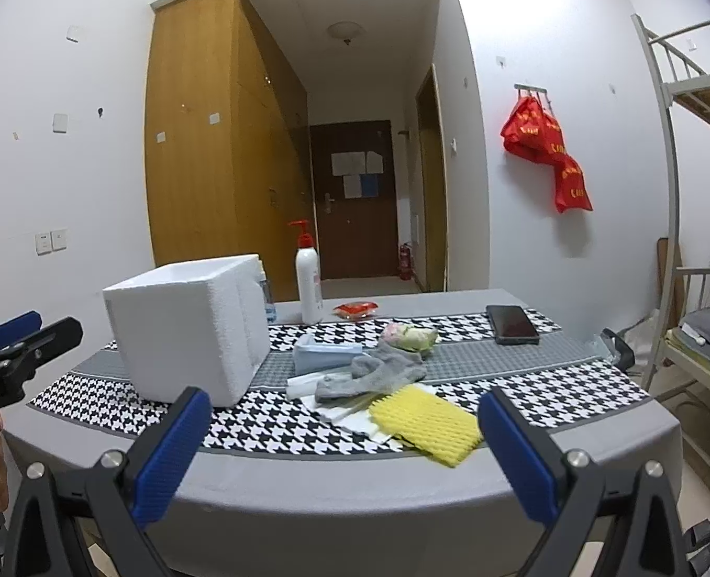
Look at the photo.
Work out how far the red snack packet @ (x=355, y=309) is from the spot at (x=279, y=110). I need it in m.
About 2.474 metres.
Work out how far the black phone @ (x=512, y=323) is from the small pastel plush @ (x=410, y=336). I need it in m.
About 0.212 metres.
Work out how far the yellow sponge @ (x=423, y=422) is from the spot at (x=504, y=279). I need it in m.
About 1.407 metres.
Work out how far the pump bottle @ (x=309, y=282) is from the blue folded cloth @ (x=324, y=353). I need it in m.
About 0.215 metres.
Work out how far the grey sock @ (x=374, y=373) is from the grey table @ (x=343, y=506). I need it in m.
About 0.169 metres.
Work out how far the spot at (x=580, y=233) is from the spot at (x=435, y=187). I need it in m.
About 1.625 metres.
